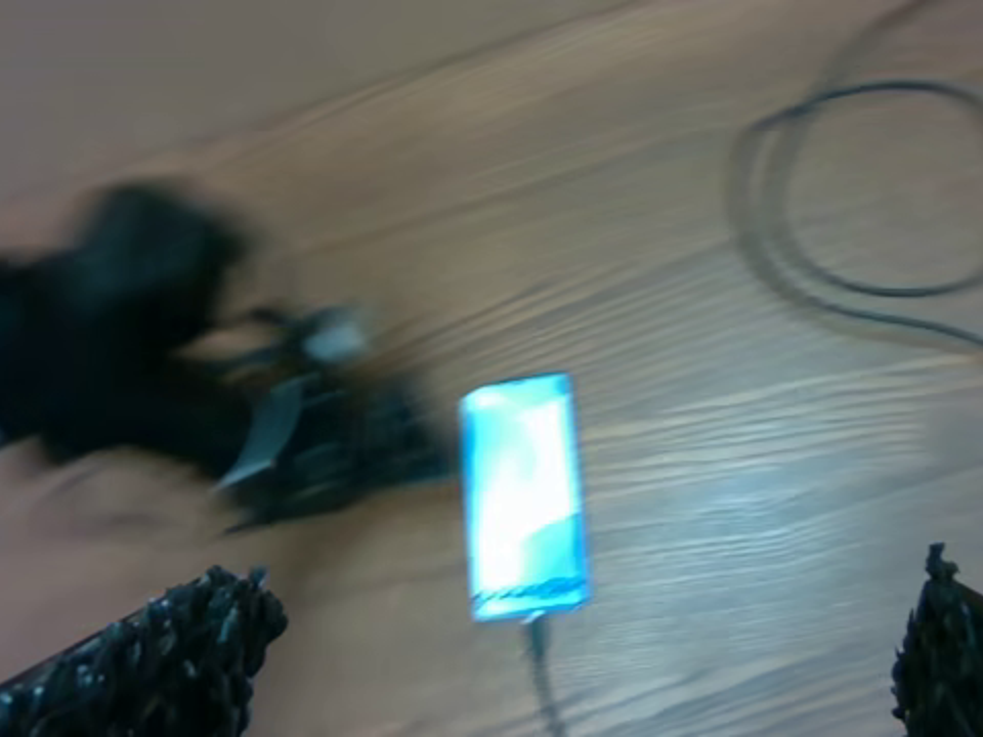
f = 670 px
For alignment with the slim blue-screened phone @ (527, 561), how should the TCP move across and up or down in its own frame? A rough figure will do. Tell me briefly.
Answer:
Move 4 cm to the left and 23 cm down.
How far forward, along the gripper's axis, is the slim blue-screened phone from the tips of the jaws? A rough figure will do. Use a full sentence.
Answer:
The along-axis distance from the fingertips to the slim blue-screened phone works out to 28 cm.
